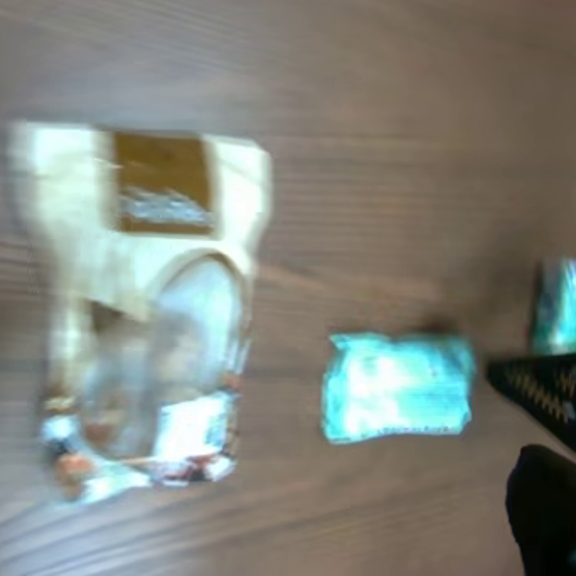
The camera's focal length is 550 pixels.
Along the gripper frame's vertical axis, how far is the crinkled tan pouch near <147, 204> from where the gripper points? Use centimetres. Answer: Move the gripper 3.0 centimetres down.
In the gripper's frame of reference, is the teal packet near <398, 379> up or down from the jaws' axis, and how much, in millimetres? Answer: The gripper should go 184 millimetres down.
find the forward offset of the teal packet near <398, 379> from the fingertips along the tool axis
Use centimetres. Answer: Approximately 26.9 centimetres.
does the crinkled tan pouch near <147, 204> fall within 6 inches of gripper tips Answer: No.
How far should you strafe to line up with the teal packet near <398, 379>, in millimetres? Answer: Something like 117 millimetres to the right.
